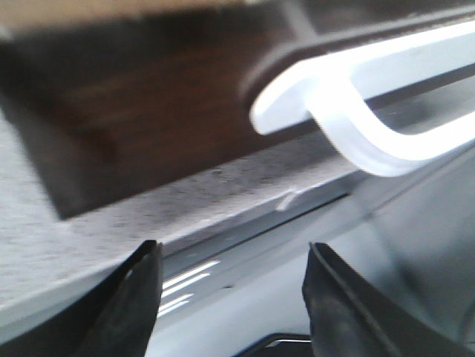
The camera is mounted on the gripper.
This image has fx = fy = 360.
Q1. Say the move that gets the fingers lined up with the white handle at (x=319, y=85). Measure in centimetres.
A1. Right 2.1 cm, up 5.8 cm.

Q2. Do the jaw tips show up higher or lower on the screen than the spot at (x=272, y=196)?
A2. Lower.

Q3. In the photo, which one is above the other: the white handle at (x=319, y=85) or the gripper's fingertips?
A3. The white handle at (x=319, y=85).

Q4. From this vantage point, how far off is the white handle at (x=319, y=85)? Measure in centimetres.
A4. About 9.2 cm.

